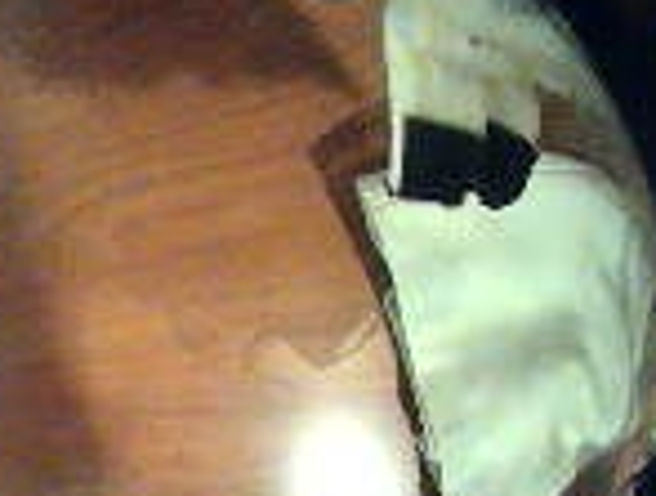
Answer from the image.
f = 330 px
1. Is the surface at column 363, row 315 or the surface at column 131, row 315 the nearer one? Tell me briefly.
The surface at column 131, row 315, it seems.
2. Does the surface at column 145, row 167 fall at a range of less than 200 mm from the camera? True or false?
true
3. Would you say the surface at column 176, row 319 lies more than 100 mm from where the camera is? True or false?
true
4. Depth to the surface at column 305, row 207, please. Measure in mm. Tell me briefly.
I'd estimate 184 mm.
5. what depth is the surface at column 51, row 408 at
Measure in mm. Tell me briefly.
Roughly 136 mm from the viewpoint.
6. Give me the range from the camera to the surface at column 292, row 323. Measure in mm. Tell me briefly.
Approximately 181 mm.
